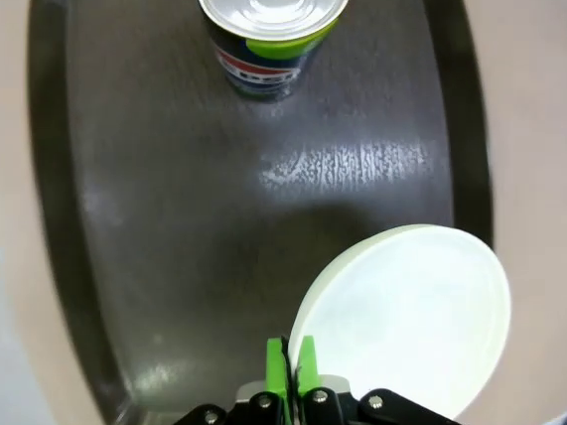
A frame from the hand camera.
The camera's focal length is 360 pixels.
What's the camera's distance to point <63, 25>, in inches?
about 7.6 in

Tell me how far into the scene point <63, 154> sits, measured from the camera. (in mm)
about 203 mm

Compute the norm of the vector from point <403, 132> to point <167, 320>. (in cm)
about 20.0 cm

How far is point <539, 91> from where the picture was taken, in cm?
about 22.2 cm

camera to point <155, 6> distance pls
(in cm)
about 19.9 cm

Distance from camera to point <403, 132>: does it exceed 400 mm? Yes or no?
no

